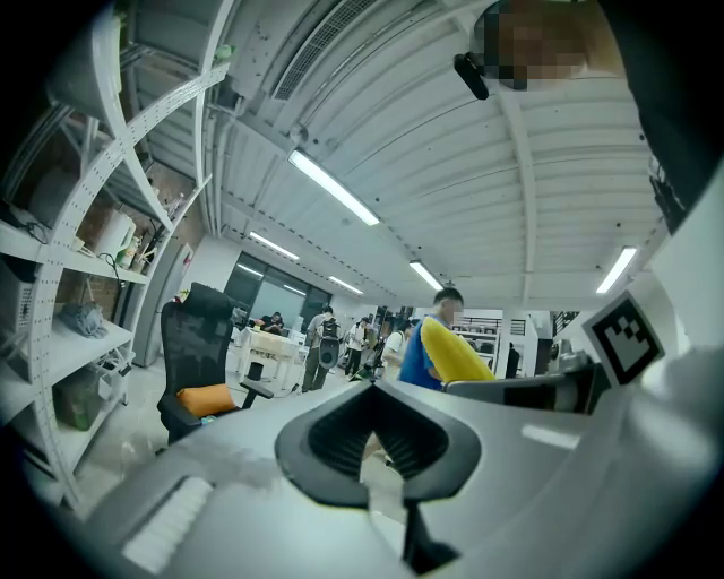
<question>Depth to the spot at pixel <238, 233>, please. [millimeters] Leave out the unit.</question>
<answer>3675</answer>
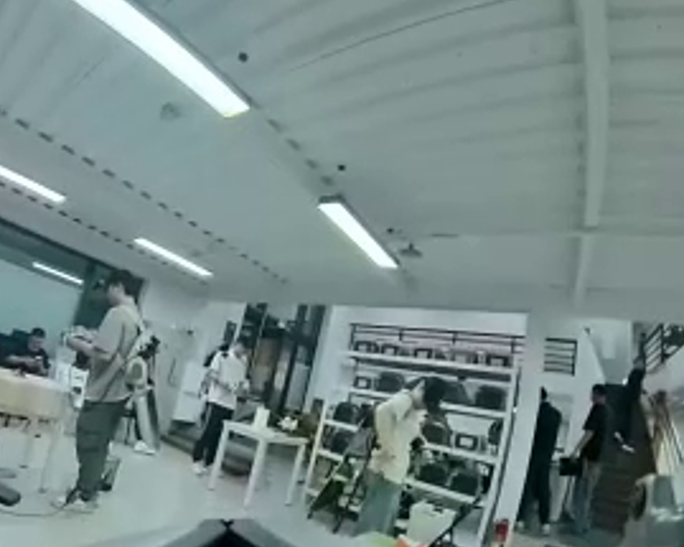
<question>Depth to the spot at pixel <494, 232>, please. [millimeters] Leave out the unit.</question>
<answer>3319</answer>
